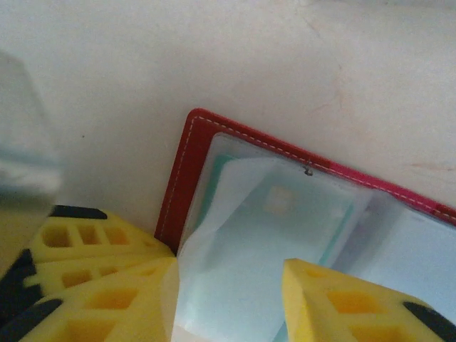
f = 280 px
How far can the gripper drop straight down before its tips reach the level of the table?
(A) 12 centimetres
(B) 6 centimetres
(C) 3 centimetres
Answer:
C
